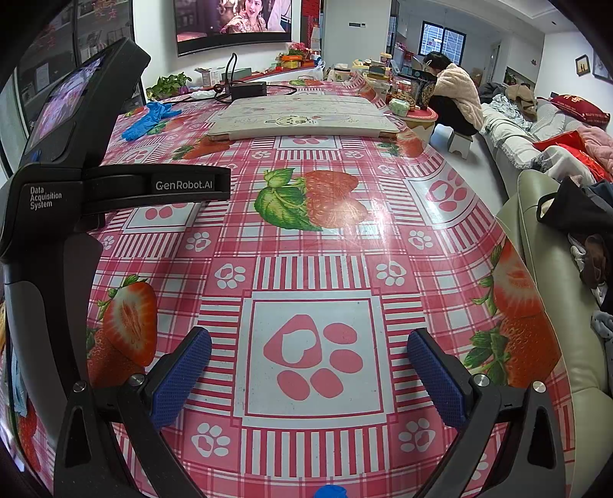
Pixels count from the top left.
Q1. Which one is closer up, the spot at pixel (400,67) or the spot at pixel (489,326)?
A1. the spot at pixel (489,326)

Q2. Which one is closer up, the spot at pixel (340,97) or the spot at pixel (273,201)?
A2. the spot at pixel (273,201)

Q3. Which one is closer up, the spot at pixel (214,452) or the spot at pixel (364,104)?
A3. the spot at pixel (214,452)

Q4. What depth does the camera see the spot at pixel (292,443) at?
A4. 8.1 cm

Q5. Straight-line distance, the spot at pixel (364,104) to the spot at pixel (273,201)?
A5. 29.9 cm

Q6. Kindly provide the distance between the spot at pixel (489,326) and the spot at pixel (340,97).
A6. 42.6 cm

